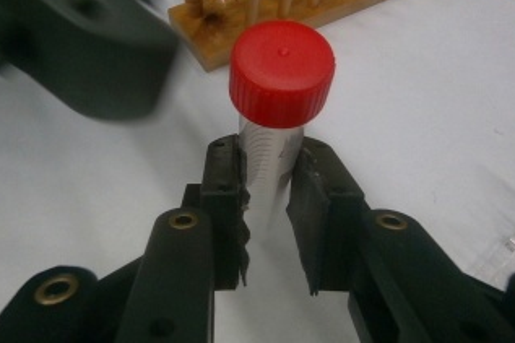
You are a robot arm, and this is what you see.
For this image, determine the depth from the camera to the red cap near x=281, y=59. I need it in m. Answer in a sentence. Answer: Looking through the camera, the red cap near x=281, y=59 is about 0.056 meters away.
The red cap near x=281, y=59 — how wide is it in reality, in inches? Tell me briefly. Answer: In reality, the red cap near x=281, y=59 is 0.6 inches wide.
